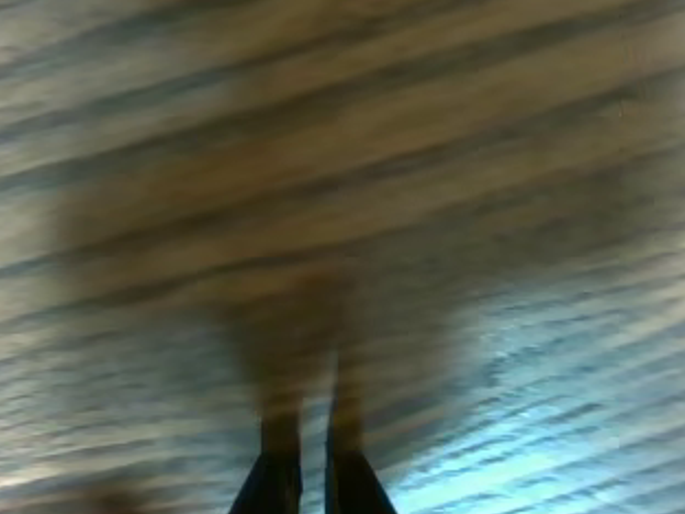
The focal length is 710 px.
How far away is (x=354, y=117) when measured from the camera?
0.247 ft

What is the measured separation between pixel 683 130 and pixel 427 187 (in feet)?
0.089

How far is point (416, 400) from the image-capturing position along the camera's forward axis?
91mm

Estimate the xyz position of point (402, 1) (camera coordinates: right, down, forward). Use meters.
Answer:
(0.006, -0.025, 0.070)

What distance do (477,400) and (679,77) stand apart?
0.044 metres

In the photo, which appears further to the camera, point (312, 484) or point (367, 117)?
point (312, 484)

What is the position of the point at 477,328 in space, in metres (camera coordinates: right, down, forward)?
(0.016, 0.008, 0.086)

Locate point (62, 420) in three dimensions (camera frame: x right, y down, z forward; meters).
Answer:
(-0.037, 0.022, 0.095)

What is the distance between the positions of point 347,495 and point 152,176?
0.043 meters

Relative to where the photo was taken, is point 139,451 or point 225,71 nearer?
point 225,71

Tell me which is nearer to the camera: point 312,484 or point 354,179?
point 354,179

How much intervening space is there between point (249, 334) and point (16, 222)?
0.030 m

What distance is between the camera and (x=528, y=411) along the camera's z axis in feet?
0.298

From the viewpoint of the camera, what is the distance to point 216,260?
83 mm

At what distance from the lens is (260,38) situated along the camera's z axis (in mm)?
72

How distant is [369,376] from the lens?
0.294ft

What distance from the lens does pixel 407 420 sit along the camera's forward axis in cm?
9.2

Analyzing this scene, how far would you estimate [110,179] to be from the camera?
0.261 feet

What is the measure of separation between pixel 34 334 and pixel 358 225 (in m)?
0.044

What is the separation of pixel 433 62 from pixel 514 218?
2.0 cm

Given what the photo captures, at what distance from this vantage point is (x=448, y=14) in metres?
0.070
